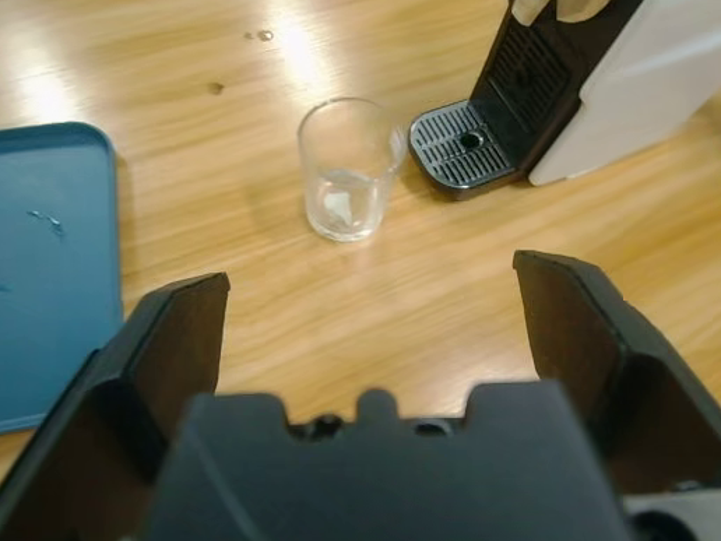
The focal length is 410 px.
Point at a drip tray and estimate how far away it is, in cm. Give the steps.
Position in the image: (456, 148)
Edge pixels: (430, 110), (481, 187)
Size in pixels = √((481 − 430)² + (187 − 110)²) = 92 px
Real size ≈ 8.5 cm
Distance = focal length × real size / size in pixels = 410 × 8.5 / 92 = 37.9 cm
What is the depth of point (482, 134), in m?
0.365
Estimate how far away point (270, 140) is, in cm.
36.7
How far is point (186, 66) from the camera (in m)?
0.384
